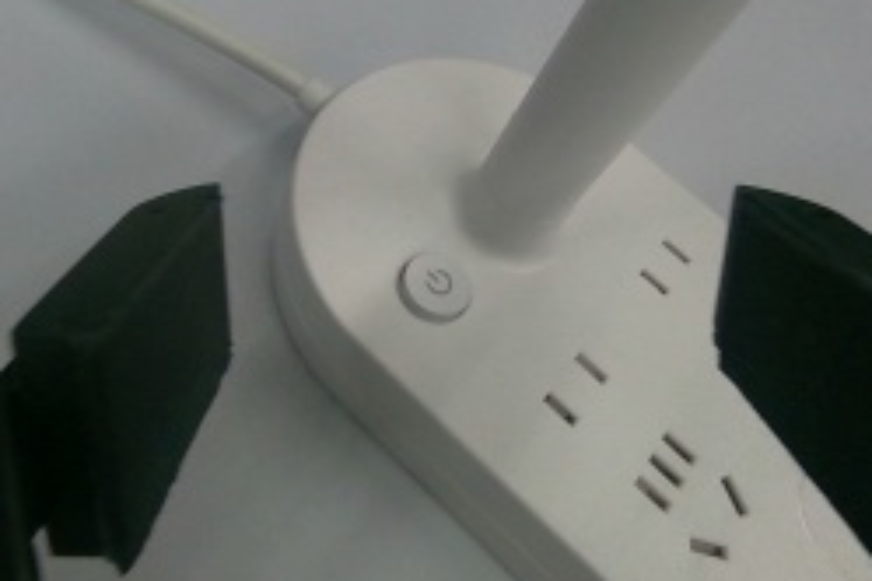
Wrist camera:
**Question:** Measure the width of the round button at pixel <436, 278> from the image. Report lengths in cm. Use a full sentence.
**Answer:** The real width of the round button at pixel <436, 278> is roughly 1.6 cm.

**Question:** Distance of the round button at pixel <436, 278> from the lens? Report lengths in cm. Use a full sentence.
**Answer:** The round button at pixel <436, 278> appears at a camera distance of 16.3 cm.

